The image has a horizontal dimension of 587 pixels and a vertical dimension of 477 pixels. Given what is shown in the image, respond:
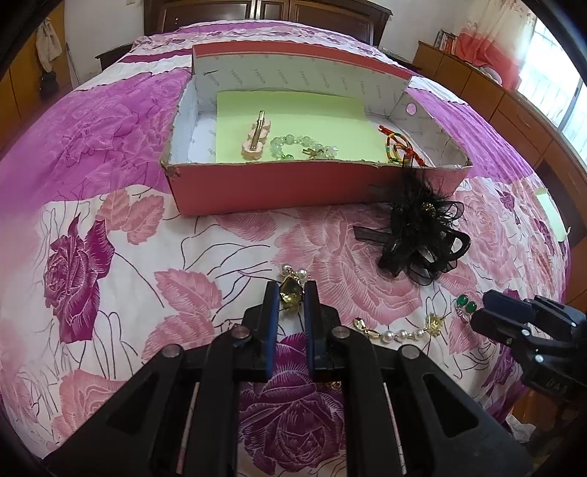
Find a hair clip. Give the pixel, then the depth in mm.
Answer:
(256,133), 192 mm

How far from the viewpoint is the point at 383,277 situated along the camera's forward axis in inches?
5.53

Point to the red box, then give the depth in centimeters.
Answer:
[275, 191], 13.9 centimeters

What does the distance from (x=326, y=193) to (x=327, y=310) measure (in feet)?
0.274

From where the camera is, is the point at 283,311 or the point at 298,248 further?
the point at 298,248

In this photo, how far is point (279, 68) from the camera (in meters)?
0.199

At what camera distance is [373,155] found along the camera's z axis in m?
0.214

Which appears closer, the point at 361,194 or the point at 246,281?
the point at 246,281

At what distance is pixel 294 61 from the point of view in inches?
7.64

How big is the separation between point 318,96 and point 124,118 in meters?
0.244

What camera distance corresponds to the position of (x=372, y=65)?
20.2 cm

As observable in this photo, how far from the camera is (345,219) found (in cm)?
16.2

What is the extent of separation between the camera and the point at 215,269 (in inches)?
5.03

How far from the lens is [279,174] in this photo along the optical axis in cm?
12.6

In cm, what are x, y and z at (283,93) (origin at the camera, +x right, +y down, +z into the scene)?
(-0.8, -16.6, 22.8)

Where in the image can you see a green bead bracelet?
[297, 146]

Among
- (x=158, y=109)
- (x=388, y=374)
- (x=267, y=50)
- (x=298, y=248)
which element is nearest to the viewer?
(x=388, y=374)

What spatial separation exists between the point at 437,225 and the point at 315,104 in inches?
7.91

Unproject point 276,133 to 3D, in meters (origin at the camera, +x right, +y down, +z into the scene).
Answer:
(-0.013, -0.101, 0.210)
